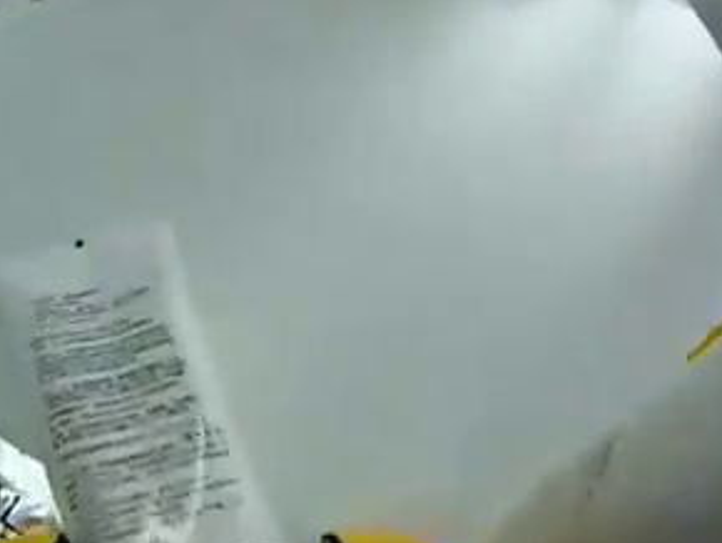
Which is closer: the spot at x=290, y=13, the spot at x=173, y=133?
the spot at x=173, y=133

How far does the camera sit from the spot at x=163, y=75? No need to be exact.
24 cm

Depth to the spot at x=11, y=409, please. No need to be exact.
12 cm

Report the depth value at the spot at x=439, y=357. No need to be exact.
17 cm

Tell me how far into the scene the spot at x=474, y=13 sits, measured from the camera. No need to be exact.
39 cm

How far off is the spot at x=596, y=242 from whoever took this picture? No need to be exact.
23 cm

